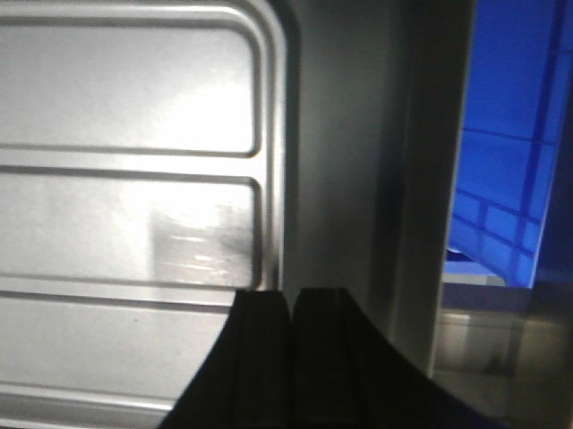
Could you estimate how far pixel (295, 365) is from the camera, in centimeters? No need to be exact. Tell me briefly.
From the viewpoint of this photo, pixel (295, 365) is 8 cm away.

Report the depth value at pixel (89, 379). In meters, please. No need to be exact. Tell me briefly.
From where the picture was taken, pixel (89, 379) is about 0.17 m away.

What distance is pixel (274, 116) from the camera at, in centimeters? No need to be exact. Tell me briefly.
The estimated depth of pixel (274, 116) from the camera is 14 cm.

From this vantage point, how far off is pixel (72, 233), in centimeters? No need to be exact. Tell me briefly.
The range from the camera to pixel (72, 233) is 15 cm.

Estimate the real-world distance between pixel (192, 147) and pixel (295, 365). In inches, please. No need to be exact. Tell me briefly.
The straight-line distance between pixel (192, 147) and pixel (295, 365) is 3 in.

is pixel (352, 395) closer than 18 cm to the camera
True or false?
True

